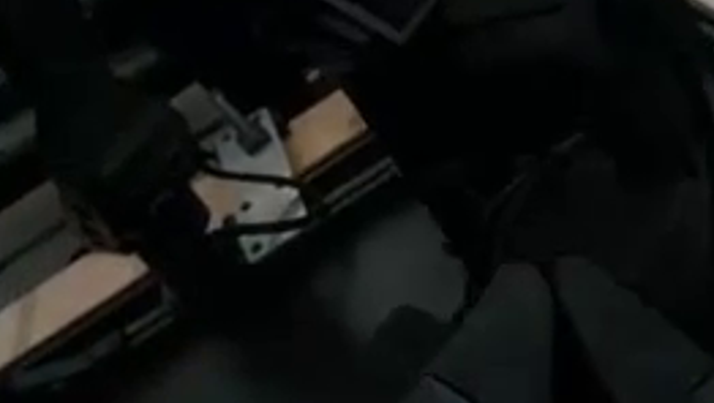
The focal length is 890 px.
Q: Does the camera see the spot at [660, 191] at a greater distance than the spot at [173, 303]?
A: No
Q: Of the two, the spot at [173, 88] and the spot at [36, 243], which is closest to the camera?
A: the spot at [173, 88]
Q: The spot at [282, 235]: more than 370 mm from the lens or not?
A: Yes
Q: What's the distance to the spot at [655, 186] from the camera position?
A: Approximately 311 mm.
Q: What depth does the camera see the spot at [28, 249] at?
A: That's 2858 mm.
